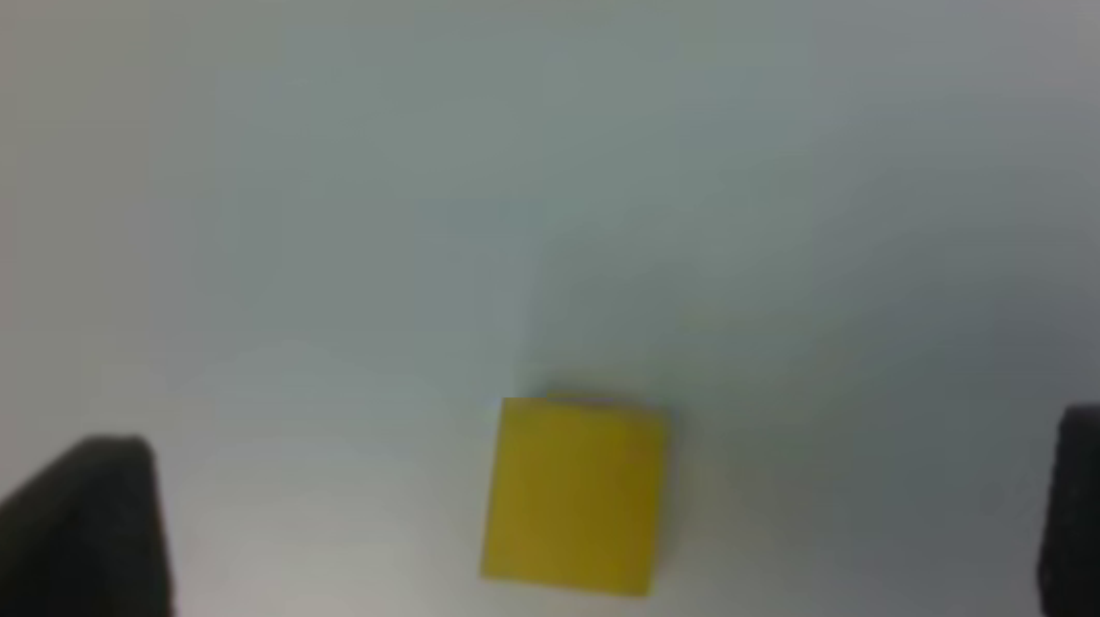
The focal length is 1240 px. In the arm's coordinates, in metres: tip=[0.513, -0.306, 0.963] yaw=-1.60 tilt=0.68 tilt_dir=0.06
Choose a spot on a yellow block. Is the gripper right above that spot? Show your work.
Yellow block: at (576, 477)
Going straight down, the gripper lands at: (618, 517)
Offset right in the image ≈ -0.009 m
Offset up in the image ≈ 0.010 m
Image right, in the arm's axes = (cos(yaw), sin(yaw)) = (cos(-1.60), sin(-1.60)) = (-0.029, -1.000)
Image up, in the arm's axes = (-sin(yaw), cos(yaw)) = (1.000, -0.029)
Move = offset right × image right + offset up × image up = -0.009 × (-0.029, -1.000) + 0.010 × (1.000, -0.029) = (0.010, 0.009) m
New position = tip + move = (0.513, -0.306) + (0.010, 0.009) = (0.523, -0.297) m
Distance to move = √(0.010² + 0.009²) = 0.013 m
Lined up (within 0.02 m)? 0.013 < 0.02, so yes
